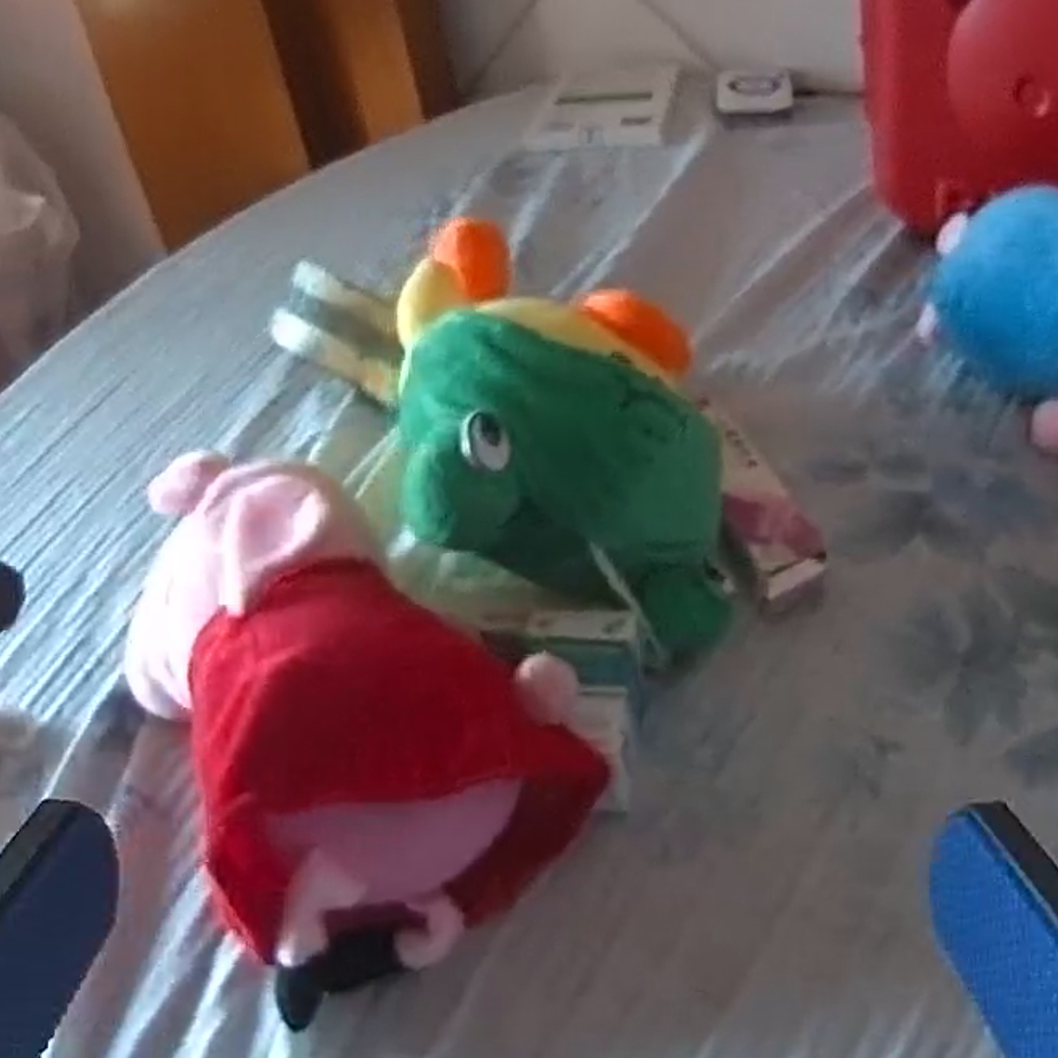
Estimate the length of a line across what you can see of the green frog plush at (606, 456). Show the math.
Actual size ~ 11.9 cm
Endpoints: (405, 355), (721, 515)
Size in the image = sqrt((721 - 405)**2 + (515 - 355)**2) = 354 px
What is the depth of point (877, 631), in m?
0.347
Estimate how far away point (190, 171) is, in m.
0.991
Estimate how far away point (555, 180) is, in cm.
66.2
